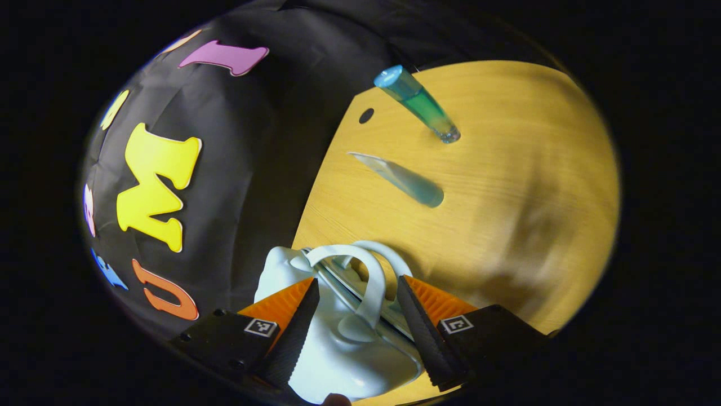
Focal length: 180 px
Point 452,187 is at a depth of 22.3 cm.
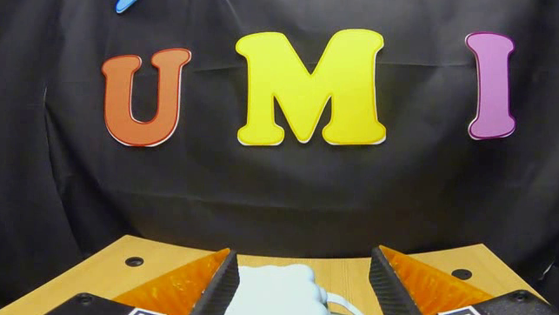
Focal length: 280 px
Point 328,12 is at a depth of 54.0 cm.
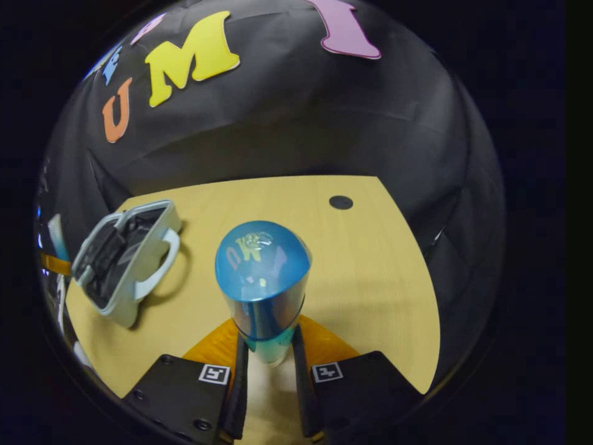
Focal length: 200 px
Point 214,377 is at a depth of 5.3 cm.
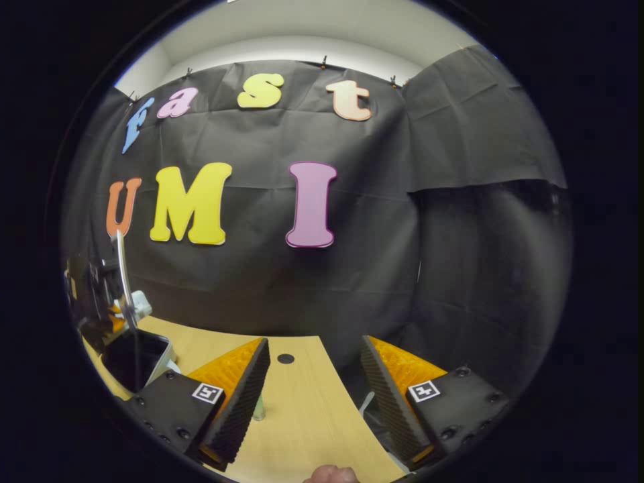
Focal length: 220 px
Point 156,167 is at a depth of 63.0 cm.
